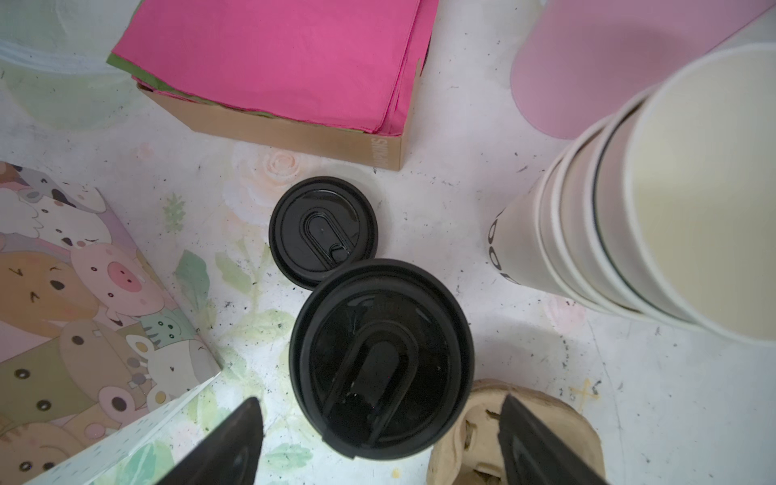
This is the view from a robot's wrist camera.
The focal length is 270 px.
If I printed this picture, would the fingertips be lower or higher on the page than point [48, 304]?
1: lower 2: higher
1
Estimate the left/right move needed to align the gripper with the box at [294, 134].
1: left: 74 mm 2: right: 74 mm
1
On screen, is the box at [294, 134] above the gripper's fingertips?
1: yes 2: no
1
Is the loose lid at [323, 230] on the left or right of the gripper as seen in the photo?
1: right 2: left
2
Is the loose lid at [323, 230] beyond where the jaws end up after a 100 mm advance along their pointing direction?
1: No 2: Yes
2
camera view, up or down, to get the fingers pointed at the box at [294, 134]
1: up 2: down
1
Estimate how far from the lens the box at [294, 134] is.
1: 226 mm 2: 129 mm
1
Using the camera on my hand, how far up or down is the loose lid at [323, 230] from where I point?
Up: 7 mm.
